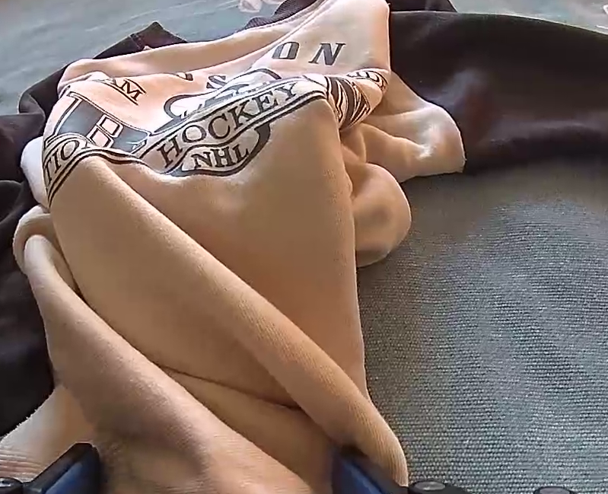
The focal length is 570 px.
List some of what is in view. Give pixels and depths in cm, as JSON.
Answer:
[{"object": "teal flowered bedspread", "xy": [580, 276], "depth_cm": 20.4}, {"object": "cream hem", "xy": [207, 458], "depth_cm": 11.3}, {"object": "crumpled sweatshirt", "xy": [216, 231], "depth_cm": 14.1}]

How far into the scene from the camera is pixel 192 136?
155 mm

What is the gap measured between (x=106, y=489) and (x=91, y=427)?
1.7 centimetres

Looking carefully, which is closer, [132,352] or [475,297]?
[132,352]

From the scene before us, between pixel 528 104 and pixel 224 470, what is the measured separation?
0.23 m

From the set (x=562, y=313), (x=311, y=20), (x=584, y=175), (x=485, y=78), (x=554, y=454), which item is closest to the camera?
(x=554, y=454)

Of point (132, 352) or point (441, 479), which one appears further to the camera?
point (441, 479)

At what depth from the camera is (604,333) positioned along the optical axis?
0.19 meters

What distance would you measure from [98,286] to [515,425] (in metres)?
0.13

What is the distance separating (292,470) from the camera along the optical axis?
0.12m

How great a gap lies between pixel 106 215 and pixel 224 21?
33.0 cm

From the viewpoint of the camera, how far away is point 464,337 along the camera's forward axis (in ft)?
0.64

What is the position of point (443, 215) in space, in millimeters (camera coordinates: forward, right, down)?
(235, 59, -14)

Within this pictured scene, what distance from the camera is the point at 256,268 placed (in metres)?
0.14

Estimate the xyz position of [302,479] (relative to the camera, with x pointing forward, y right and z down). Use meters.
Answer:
(0.125, 0.001, 0.054)

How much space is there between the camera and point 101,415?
122 mm

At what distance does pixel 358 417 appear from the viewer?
0.13 metres

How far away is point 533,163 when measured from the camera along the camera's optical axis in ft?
0.82
